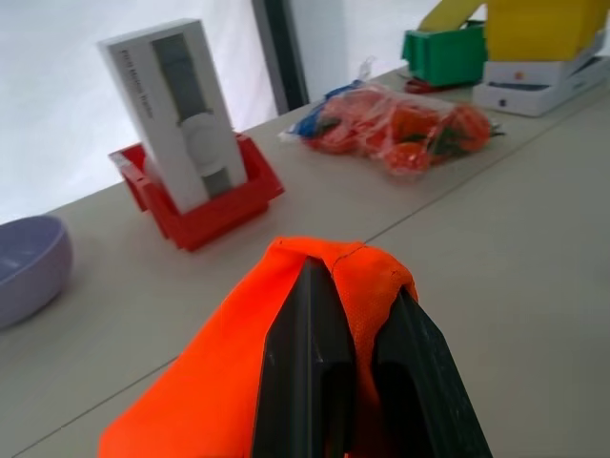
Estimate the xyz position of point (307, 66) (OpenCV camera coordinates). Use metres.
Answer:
(0.008, -0.417, 0.950)

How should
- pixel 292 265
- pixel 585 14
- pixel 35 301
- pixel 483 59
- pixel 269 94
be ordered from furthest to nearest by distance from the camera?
pixel 269 94, pixel 483 59, pixel 585 14, pixel 35 301, pixel 292 265

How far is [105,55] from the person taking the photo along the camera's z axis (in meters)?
0.299

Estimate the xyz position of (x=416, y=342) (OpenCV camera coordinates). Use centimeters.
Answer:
(1.9, 1.9, 6.4)

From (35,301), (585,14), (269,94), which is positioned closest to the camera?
(35,301)

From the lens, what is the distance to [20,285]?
31.7 cm

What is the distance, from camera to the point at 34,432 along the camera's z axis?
242 millimetres

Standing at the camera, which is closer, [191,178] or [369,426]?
[369,426]

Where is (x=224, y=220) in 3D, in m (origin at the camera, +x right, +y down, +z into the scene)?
(-0.081, -0.010, 0.380)

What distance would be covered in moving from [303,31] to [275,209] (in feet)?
2.202

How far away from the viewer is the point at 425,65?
590 millimetres

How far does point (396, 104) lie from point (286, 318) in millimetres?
385

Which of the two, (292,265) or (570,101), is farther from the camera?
(570,101)

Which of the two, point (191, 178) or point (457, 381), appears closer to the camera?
point (457, 381)

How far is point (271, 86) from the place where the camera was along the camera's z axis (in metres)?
0.958

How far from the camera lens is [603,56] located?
0.512m

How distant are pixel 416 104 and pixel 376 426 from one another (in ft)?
1.320

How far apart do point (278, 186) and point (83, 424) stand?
25.8cm

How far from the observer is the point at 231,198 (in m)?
0.384

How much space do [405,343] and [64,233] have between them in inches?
15.14

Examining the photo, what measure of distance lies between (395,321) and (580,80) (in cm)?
58.2

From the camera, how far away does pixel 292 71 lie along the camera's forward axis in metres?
0.928

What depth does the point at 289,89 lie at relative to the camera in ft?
3.106
